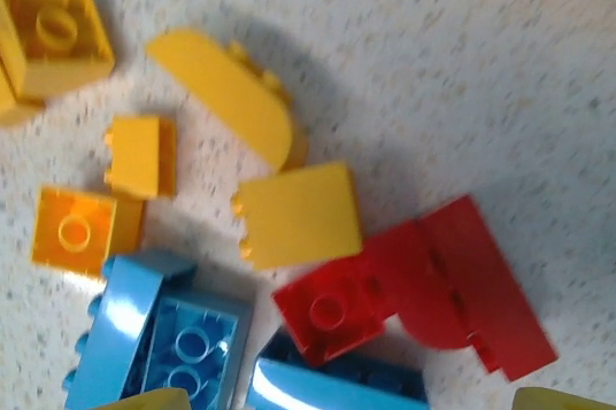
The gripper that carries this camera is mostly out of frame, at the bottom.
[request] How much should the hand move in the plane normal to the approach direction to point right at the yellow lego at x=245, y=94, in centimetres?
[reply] 3.5 cm to the left / 5.0 cm up
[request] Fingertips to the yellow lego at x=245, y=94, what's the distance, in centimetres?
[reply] 10.8 cm
